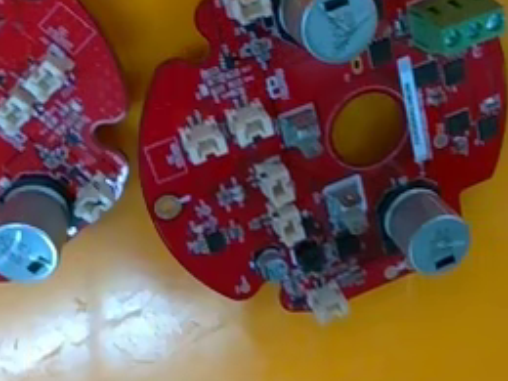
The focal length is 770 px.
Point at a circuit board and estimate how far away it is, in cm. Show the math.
Location: (243, 163)
Opposite edges: (168, 245), (416, 45)
Size in the image = √((416 − 168)² + (245 − 45)²) = 319 px
True size ≈ 7.3 cm
Depth = focal length × true size ÷ size in the image = 770 × 7.3 ÷ 319 = 17.6 cm
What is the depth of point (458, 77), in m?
0.18
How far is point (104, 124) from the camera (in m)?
0.17
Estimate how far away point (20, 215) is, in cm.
16.7
